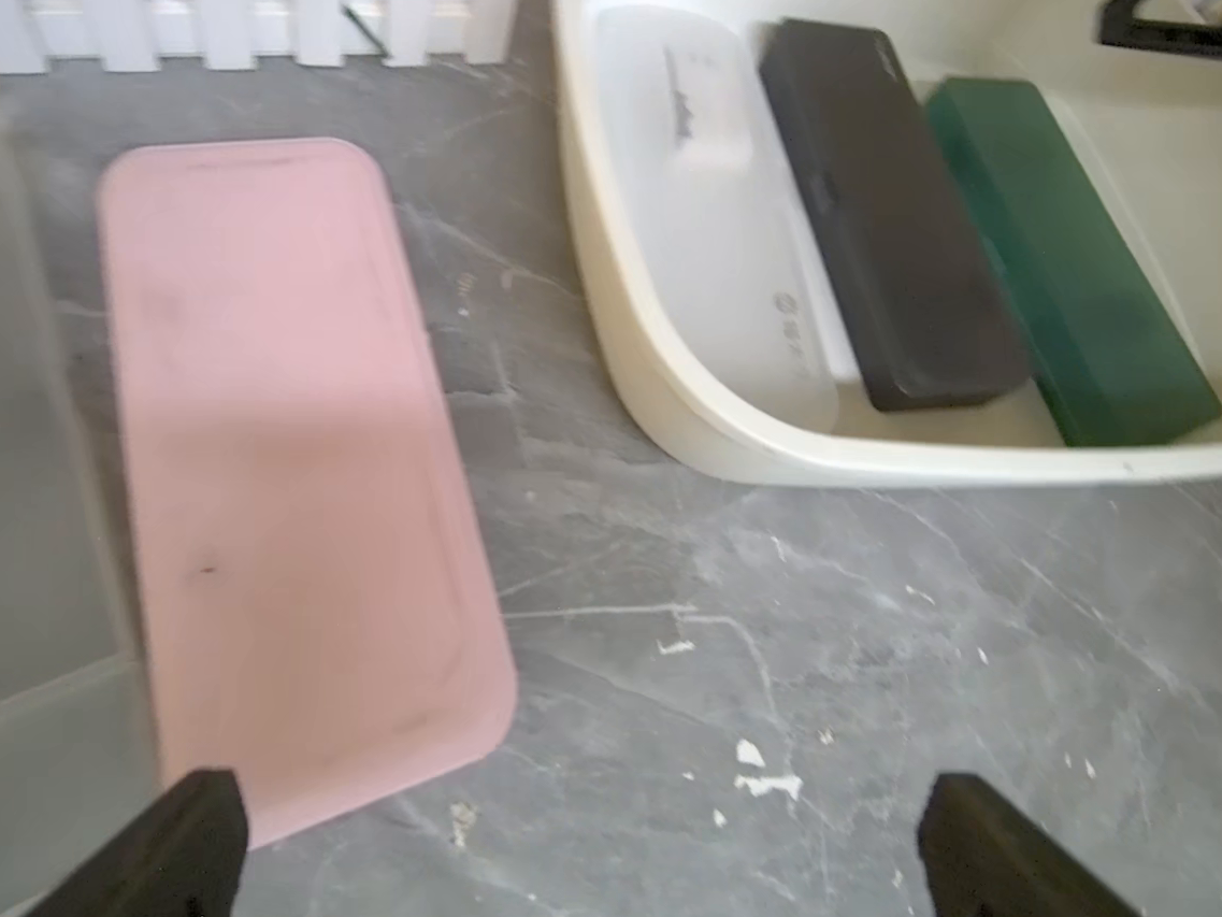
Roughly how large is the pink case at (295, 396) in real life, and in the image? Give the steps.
Physical size ~ 19.9 cm
Opposite edges: (262, 142), (349, 810)
Apparent size = sqrt((349 - 262)**2 + (810 - 142)**2) = 674 px
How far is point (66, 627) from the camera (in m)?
0.18
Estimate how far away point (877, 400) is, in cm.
30.7
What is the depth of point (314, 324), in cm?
22.9
